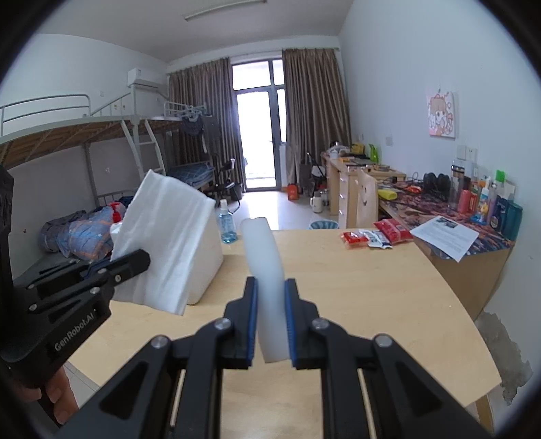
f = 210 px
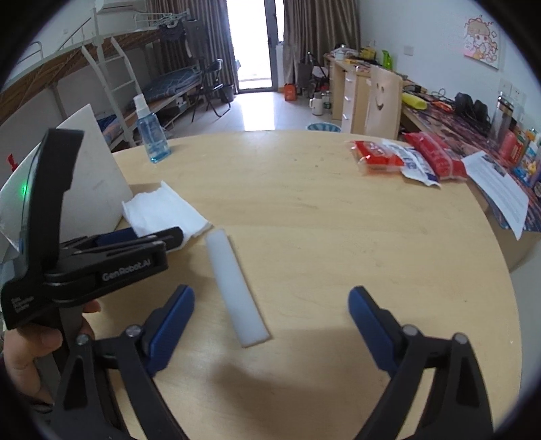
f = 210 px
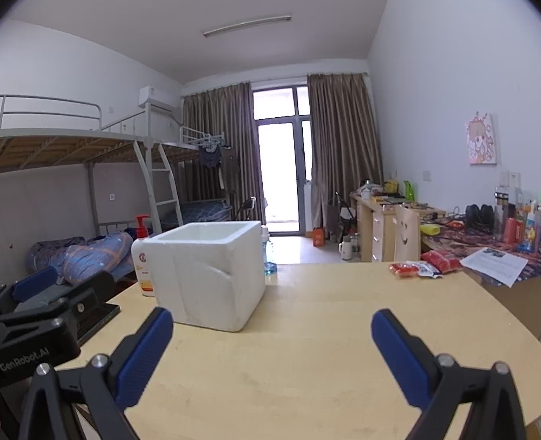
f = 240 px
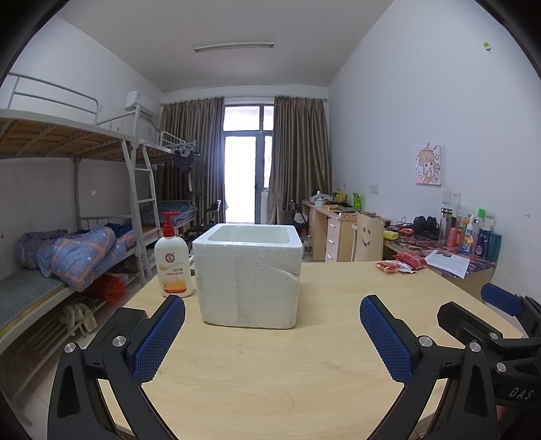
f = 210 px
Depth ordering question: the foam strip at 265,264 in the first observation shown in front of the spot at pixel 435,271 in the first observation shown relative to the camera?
yes

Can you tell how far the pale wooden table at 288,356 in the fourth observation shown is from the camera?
27.7 centimeters

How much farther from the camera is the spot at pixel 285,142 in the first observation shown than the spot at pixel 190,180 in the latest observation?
47.4 centimeters

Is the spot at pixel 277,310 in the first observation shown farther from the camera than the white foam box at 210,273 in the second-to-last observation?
no

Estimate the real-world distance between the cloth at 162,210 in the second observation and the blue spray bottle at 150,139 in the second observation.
16.4 centimeters

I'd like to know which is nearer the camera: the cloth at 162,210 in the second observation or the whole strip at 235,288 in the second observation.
the whole strip

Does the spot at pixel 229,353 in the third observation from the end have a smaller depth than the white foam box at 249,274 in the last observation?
yes

